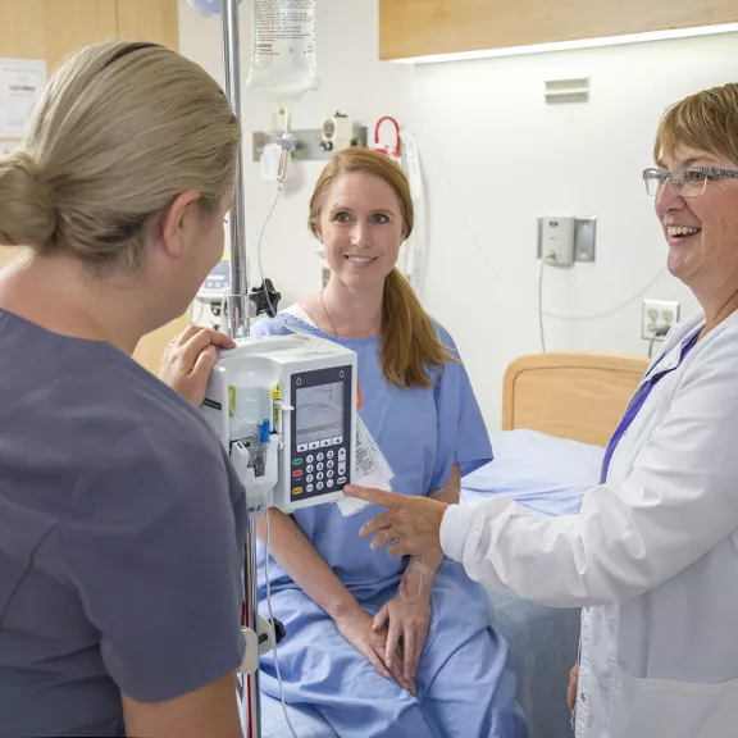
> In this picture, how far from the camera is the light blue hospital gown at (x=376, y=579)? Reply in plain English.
9.3 feet.
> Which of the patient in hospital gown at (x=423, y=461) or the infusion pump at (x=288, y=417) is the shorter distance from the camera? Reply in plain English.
Should be the infusion pump.
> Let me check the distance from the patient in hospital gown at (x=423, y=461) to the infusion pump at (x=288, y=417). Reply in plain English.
roughly 2.6 feet
